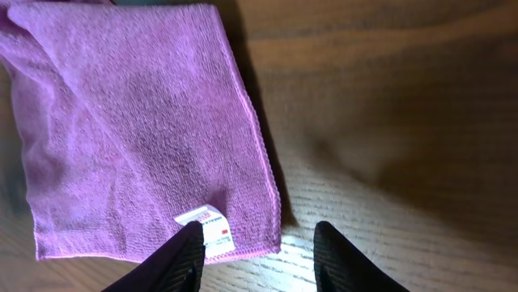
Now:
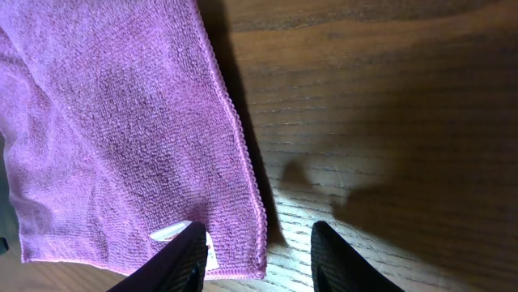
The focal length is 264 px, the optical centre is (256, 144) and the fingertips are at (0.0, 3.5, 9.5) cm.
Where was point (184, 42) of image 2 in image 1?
[209, 48]
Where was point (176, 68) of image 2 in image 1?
[200, 70]
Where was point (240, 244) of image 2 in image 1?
[256, 226]
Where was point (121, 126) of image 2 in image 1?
[148, 122]
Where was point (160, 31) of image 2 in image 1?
[187, 38]
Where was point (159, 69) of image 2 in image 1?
[183, 71]
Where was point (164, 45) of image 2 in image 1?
[190, 51]
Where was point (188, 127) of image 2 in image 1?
[209, 123]
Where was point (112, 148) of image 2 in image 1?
[140, 141]
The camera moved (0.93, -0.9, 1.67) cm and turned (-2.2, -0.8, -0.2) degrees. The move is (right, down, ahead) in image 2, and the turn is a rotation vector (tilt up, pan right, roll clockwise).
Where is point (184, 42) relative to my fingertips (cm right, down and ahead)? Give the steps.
Same point in image 1: (209, 48)
Lens distortion: small
Corrected for the turn = (209, 48) rotated by (2.2, 0.8, 0.2) degrees = (212, 36)
Parallax in x = 212 - 184 = 28 px
Pixels from centre = 212 - 256 = -44 px
Depth = (focal length · move right - pixels from centre · move ahead) / parallax = (264 · 0.93 - (-44) · 1.67) / 28 = (245.52 - (-73.48)) / 28 = 319 / 28 = 11.4 cm
Right of the camera = (x - centre x) · depth / focal length = (184 - 256) · 11.4 / 264 = -3.1 cm
Down from the camera = (y - centre y) · depth / focal length = (42 - 144) · 11.4 / 264 = -4.4 cm
Offset = (right, down, depth) - fingertips = (-3.1, -4.4, 11.4) - (0.0, 3.5, 9.5) = (-3.1, -7.9, 1.9) cm
Would closing now pinch that exact spot? no
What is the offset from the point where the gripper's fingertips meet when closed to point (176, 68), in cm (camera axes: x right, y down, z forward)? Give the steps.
Same point in image 1: (200, 70)
Lens distortion: small
Corrected for the turn = (200, 70) rotated by (2.2, 0.8, 0.2) degrees = (203, 59)
Parallax in x = 203 - 176 = 27 px
Pixels from centre = 203 - 256 = -53 px
Depth = (focal length · move right - pixels from centre · move ahead) / parallax = (264 · 0.93 - (-53) · 1.67) / 27 = (245.52 - (-88.51)) / 27 = 334.03 / 27 = 12.4 cm
Right of the camera = (x - centre x) · depth / focal length = (176 - 256) · 12.4 / 264 = -3.8 cm
Down from the camera = (y - centre y) · depth / focal length = (68 - 144) · 12.4 / 264 = -3.6 cm
Offset = (right, down, depth) - fingertips = (-3.8, -3.6, 12.4) - (0.0, 3.5, 9.5) = (-3.8, -7.1, 2.9) cm
Would closing now pinch that exact spot? no
